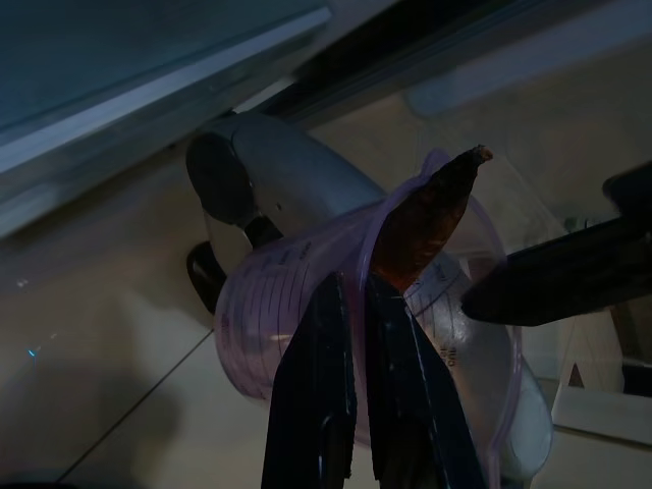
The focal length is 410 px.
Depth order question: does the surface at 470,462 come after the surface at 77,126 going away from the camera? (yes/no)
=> No
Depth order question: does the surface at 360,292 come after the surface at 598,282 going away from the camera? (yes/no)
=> No
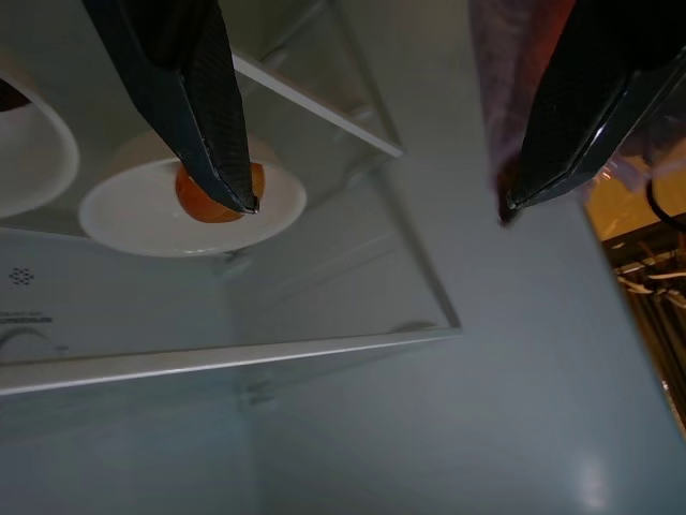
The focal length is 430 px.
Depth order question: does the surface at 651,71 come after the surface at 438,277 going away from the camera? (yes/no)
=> No
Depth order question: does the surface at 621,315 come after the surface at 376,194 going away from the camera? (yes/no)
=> No
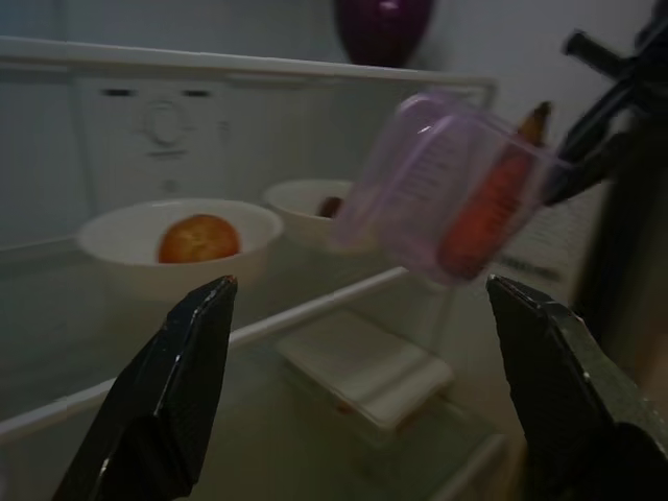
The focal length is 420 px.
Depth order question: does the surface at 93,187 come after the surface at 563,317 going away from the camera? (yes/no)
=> Yes
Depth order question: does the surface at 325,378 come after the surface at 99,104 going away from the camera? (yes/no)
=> Yes
